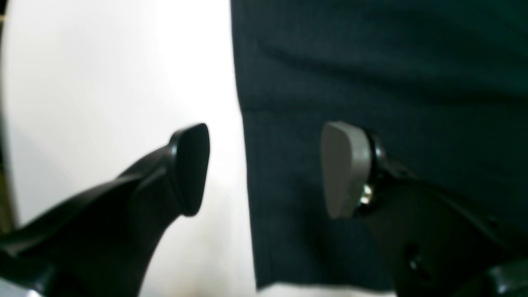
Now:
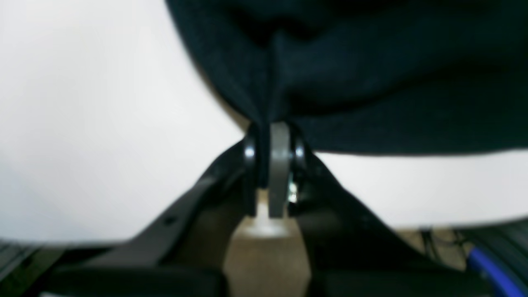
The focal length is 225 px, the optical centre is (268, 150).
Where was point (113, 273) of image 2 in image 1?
on the gripper
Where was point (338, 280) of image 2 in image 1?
on the gripper
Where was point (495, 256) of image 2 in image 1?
out of view
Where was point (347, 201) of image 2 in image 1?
on the gripper
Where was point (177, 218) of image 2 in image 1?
on the gripper
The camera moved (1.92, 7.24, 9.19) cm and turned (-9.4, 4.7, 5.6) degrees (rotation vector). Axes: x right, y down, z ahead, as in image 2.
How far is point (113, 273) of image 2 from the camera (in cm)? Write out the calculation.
Same point in image 1: it moves with the camera, so can't triangulate
Depth ~ 3.9 cm
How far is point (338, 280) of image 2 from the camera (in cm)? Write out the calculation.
Same point in image 1: it moves with the camera, so can't triangulate
Depth ~ 3.9 cm
